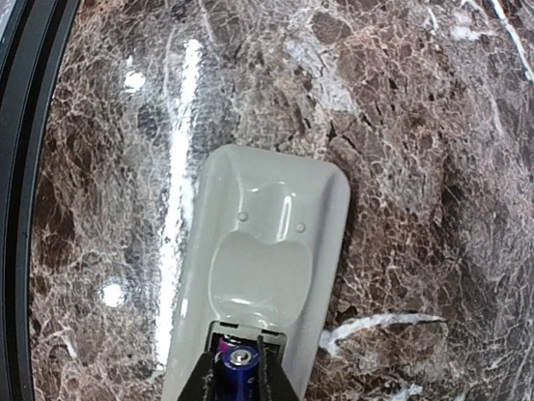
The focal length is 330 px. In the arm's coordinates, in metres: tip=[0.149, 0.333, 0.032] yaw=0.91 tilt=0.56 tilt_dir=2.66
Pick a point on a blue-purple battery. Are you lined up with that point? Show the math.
Blue-purple battery: at (238, 362)
Going straight down, the gripper lands at: (237, 364)
Gap right in the image ≈ 0.001 m
Gap up in the image ≈ 0.006 m
Image right, in the arm's axes = (cos(yaw), sin(yaw)) = (cos(0.91), sin(0.91)) = (0.614, 0.790)
Image up, in the arm's axes = (-sin(yaw), cos(yaw)) = (-0.790, 0.614)
Move = gap right × image right + gap up × image up = 0.001 × (0.614, 0.790) + 0.006 × (-0.790, 0.614) = (-0.004, 0.004) m
New position = tip + move = (0.149, 0.333) + (-0.004, 0.004) = (0.145, 0.337) m
Length of the move = √((-0.004)² + 0.004²) = 0.006 m
Lined up (within 0.02 m)? 0.006 < 0.02, so yes
